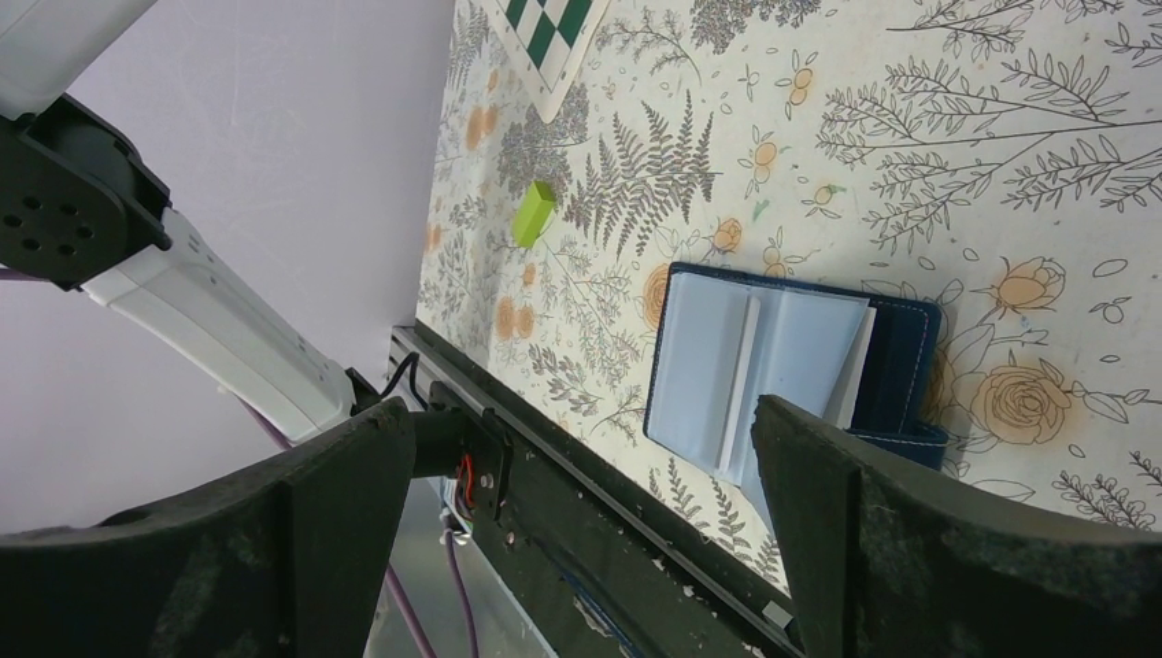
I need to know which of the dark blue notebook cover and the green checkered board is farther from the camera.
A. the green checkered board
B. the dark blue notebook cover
A.
